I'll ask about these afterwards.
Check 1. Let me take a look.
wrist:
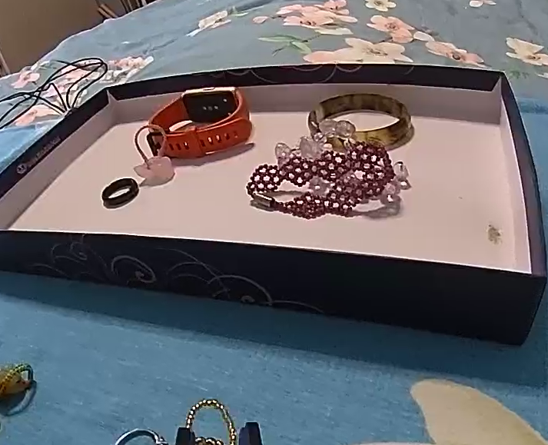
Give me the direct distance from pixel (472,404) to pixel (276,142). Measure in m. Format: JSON {"value_m": 0.194}
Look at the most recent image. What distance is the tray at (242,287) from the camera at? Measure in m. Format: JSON {"value_m": 0.175}
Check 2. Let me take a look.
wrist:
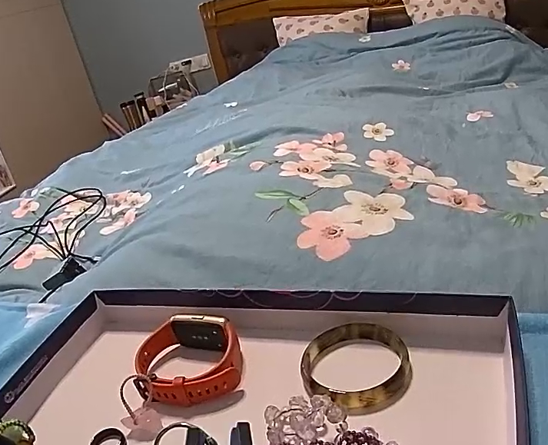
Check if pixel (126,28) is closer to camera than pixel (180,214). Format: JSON {"value": false}
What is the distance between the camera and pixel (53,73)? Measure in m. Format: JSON {"value_m": 2.552}
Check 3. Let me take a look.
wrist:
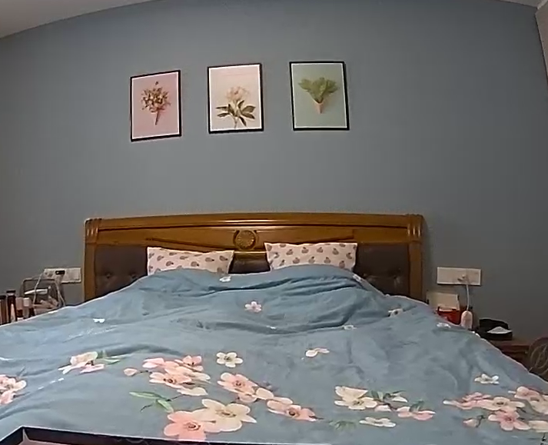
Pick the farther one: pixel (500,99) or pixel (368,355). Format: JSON {"value": "pixel (500,99)"}
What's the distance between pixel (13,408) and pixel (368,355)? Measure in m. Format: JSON {"value_m": 0.873}
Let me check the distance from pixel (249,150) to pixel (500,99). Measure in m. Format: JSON {"value_m": 1.460}
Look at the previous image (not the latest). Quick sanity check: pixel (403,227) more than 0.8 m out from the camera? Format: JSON {"value": false}
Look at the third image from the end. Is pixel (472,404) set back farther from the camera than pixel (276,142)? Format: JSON {"value": false}
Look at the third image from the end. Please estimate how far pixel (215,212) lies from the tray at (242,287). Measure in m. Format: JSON {"value_m": 0.070}
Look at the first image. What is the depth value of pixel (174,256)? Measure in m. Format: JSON {"value_m": 0.177}
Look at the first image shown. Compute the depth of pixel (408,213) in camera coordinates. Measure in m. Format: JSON {"value_m": 0.211}
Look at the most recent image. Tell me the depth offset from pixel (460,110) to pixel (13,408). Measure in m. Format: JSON {"value_m": -1.810}
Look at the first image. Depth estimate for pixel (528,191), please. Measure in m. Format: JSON {"value_m": 0.176}
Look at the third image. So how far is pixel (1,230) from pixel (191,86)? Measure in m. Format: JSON {"value_m": 1.480}
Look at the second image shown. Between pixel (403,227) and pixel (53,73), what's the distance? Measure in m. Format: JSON {"value_m": 2.661}
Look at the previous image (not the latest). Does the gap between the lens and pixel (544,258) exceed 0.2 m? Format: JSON {"value": true}
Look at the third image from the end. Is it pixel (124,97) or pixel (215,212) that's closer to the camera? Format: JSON {"value": "pixel (215,212)"}
